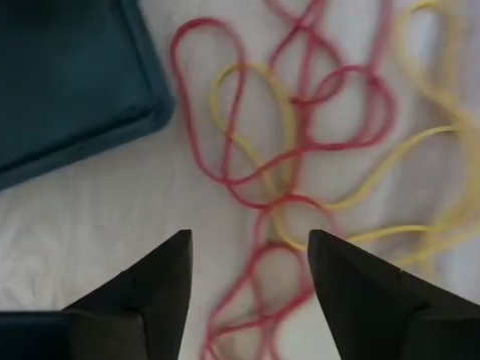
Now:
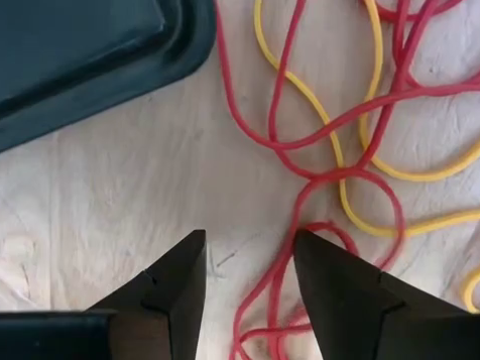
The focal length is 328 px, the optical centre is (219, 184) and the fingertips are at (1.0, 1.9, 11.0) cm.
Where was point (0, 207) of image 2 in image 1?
[22, 230]
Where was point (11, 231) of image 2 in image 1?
[27, 251]
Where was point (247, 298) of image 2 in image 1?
[219, 306]
